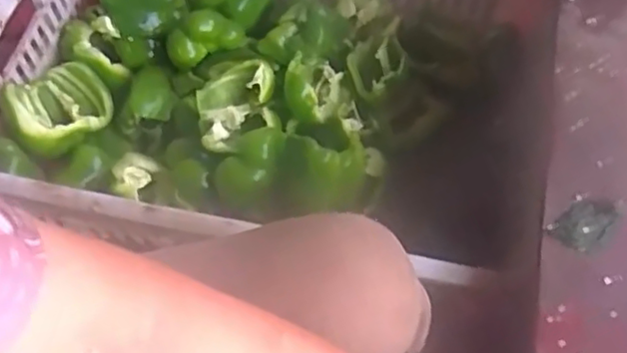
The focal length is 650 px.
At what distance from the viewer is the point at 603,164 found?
1.443 ft

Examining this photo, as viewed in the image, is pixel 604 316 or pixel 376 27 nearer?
pixel 604 316

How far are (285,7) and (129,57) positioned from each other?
0.577 feet

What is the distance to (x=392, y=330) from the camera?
1.088 feet

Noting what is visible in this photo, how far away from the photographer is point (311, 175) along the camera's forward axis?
1.813 feet

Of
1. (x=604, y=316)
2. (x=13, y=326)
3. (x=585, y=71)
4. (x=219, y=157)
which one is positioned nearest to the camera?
(x=13, y=326)

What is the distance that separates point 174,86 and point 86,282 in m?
0.469

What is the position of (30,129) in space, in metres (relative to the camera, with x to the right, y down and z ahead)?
(-0.265, -0.044, 0.609)

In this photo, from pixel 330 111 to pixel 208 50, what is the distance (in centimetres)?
14.9

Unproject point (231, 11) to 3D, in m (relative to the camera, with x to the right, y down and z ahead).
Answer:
(-0.088, -0.176, 0.695)

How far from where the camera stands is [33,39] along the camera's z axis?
66.2 cm

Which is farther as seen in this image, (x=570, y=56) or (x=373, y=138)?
(x=373, y=138)

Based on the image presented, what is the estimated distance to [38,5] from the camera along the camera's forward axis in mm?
657

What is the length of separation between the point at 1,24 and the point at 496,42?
1.549ft

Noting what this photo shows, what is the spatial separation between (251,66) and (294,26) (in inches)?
3.75

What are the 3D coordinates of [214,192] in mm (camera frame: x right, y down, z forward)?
(-90, 15, 592)

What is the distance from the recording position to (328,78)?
64.9cm

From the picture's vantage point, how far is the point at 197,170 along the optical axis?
0.598m

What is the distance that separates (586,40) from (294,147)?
246 millimetres

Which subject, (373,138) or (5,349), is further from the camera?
(373,138)

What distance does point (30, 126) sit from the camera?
2.009 ft

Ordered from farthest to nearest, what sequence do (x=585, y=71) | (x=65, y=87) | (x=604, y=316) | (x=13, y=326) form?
(x=65, y=87) > (x=585, y=71) > (x=604, y=316) > (x=13, y=326)

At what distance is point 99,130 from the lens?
66.0 centimetres
